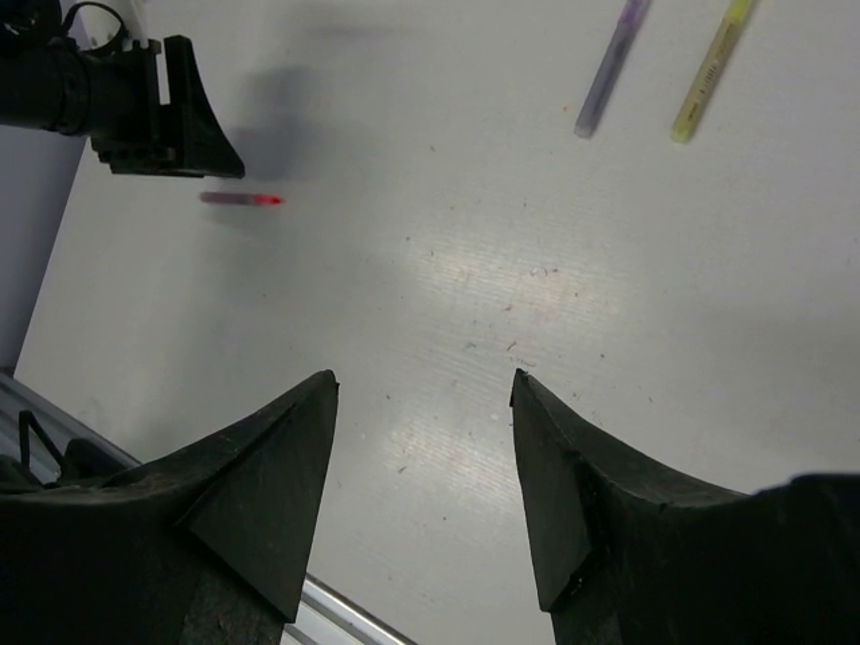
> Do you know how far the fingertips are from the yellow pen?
33.0 cm
